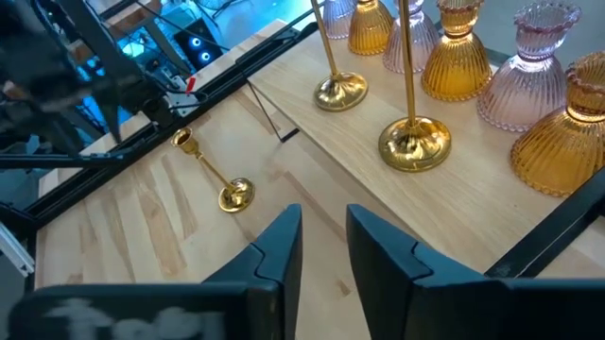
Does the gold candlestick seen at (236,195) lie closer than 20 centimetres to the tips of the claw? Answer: no
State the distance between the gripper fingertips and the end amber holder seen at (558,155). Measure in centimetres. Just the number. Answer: 20.9
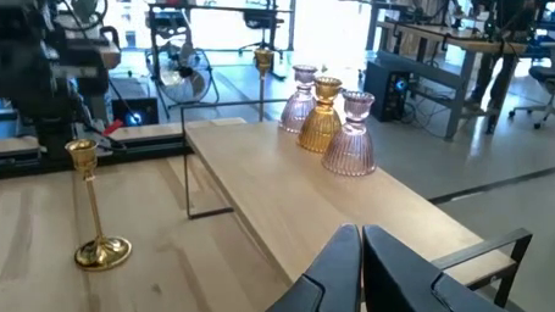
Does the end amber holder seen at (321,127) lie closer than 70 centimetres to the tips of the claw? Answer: yes
